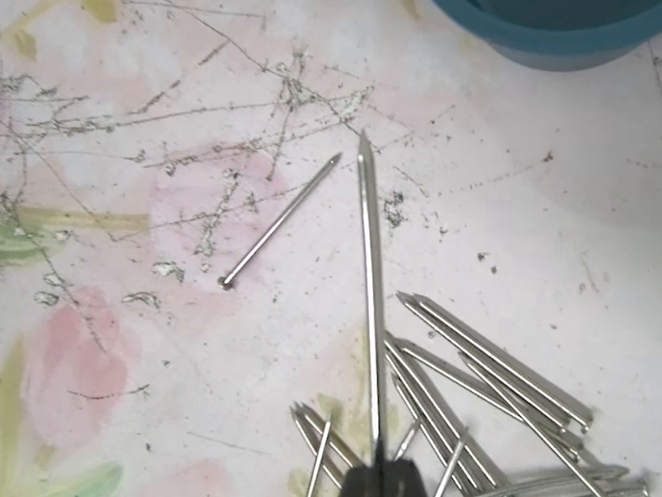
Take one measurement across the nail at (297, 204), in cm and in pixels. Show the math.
Real size ≈ 7.4 cm
Opposite edges: (222, 287), (341, 157)
Size in pixels = √((341 - 222)² + (287 - 157)²) = 176 px
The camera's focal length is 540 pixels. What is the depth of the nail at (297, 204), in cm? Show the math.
Depth = focal length · real size / size in pixels = 540 · 7.4 / 176 = 22.7 cm
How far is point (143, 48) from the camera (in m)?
0.27
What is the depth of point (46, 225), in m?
0.27
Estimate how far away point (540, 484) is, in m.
0.19
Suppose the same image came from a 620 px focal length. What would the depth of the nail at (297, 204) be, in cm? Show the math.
Depth = focal length · real size / size in pixels = 620 · 7.4 / 176 = 26.1 cm
